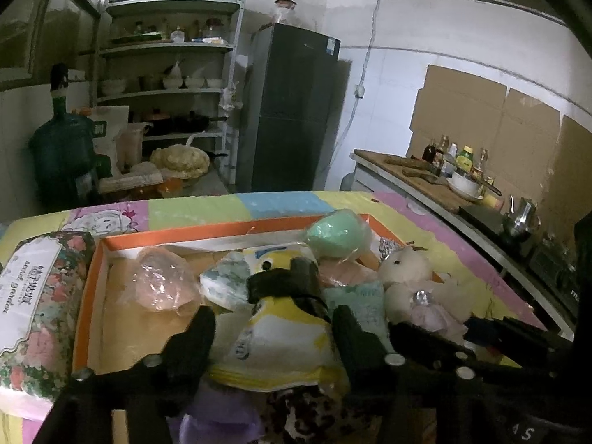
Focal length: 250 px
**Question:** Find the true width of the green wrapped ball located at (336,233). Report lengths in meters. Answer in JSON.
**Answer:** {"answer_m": 0.061}

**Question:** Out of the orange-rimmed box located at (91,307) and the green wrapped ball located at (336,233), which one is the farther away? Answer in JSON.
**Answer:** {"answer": "green wrapped ball"}

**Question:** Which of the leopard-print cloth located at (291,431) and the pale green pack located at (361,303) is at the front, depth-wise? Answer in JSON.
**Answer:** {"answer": "leopard-print cloth"}

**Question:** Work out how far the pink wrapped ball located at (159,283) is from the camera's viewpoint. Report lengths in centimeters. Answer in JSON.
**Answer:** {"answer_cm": 15.2}

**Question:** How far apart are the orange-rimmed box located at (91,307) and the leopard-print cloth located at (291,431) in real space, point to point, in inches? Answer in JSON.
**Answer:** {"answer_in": 5.8}

